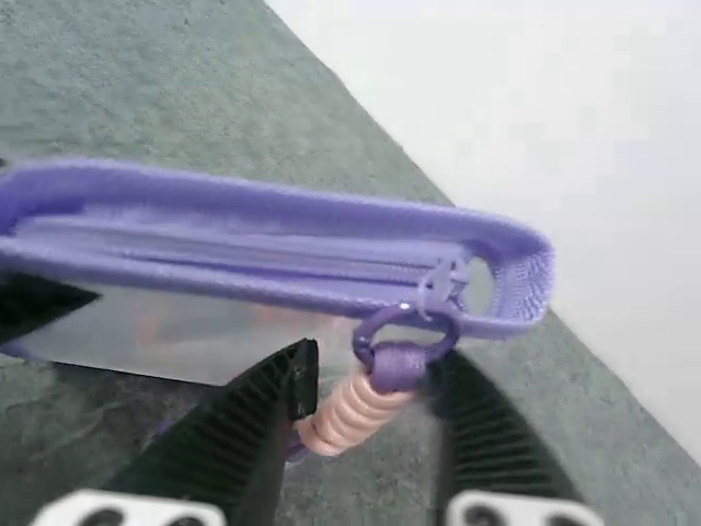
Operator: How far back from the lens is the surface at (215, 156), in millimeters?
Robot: 381 millimeters or so.
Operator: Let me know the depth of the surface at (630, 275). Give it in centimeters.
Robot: The camera is 44.4 centimeters from the surface at (630, 275).
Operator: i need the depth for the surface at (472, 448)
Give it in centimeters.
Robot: Around 8.7 centimeters.
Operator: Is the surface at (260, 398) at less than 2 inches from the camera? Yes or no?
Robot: No
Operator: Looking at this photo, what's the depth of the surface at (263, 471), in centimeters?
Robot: That's 8.4 centimeters.
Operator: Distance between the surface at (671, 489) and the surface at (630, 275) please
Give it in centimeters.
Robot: My estimate is 18.9 centimeters.
